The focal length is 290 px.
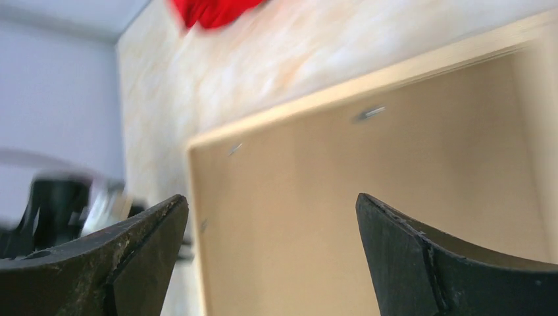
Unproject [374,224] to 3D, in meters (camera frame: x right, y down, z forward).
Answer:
(0.041, 0.028, 0.123)

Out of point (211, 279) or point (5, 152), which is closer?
point (211, 279)

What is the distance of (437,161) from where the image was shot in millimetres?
220

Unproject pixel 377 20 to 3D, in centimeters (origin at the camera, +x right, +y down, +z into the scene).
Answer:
(8.6, -12.2, 24.8)

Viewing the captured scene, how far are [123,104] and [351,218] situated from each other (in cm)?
66.0

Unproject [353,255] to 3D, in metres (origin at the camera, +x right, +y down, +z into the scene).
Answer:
(0.071, 0.092, 0.274)

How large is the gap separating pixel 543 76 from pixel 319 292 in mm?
262

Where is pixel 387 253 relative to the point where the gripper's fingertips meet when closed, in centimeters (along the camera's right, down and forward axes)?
(4.5, 1.5, -4.1)

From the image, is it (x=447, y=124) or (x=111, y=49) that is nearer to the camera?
(x=447, y=124)

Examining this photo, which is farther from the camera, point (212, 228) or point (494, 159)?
point (212, 228)

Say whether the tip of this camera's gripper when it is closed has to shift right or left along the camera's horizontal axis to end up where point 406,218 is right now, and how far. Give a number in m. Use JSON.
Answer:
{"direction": "right", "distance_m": 0.052}

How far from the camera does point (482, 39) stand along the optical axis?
19.6 cm

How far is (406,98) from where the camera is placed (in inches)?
9.19

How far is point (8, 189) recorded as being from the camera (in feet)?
1.973

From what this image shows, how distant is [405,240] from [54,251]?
0.343 feet

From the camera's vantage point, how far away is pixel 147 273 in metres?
0.102

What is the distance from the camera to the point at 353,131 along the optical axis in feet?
0.882

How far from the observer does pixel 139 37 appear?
0.620m

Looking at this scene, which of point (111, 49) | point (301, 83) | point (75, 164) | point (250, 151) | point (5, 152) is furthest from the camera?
point (111, 49)

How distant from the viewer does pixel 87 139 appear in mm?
710

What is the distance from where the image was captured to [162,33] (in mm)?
544

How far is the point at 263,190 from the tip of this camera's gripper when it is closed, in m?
0.211

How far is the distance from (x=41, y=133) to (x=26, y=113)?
0.167ft

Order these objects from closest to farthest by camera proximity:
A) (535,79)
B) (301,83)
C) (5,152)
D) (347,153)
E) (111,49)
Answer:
1. (535,79)
2. (347,153)
3. (301,83)
4. (5,152)
5. (111,49)

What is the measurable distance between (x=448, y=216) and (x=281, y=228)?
18.1 cm

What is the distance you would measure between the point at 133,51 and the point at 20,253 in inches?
18.64

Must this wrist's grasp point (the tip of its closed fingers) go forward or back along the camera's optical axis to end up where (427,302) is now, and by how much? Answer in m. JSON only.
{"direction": "back", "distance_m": 0.069}
